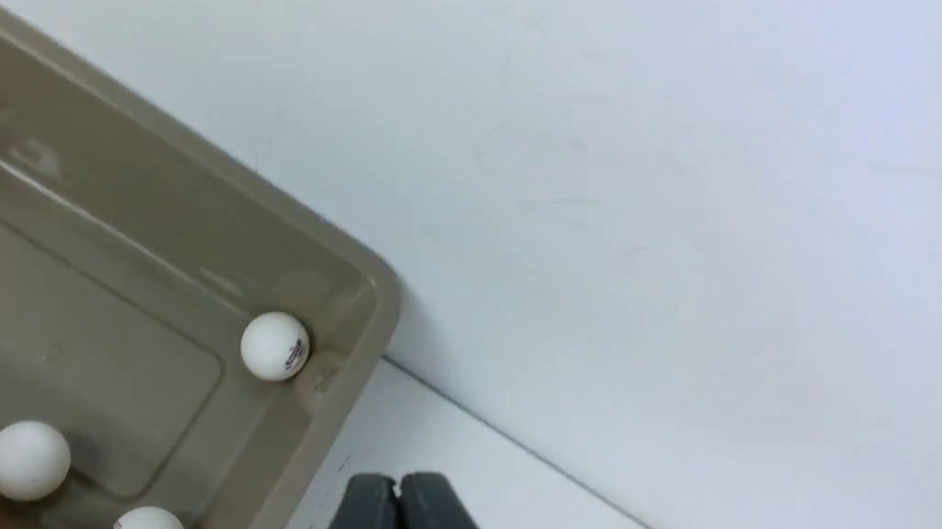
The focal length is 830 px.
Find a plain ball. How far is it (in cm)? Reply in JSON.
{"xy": [27, 454], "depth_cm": 41.1}
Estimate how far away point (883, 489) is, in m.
0.409
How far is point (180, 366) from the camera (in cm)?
49.1
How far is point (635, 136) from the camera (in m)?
0.312
